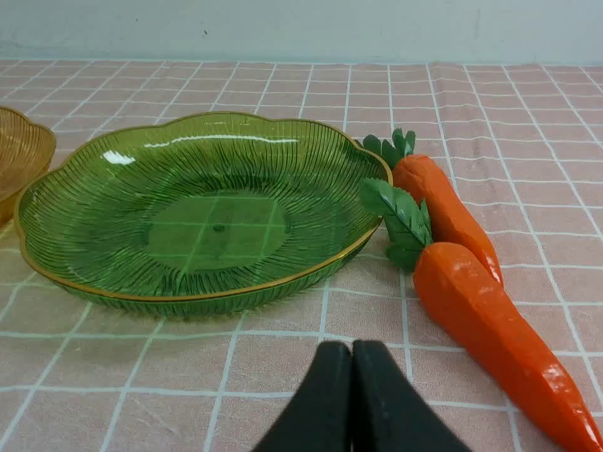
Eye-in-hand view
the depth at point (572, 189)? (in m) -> 0.450 m
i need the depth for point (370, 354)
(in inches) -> 4.2 in
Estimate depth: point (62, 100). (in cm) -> 63.5 cm
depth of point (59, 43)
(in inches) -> 29.6 in
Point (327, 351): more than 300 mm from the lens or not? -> no
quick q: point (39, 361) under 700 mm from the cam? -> yes
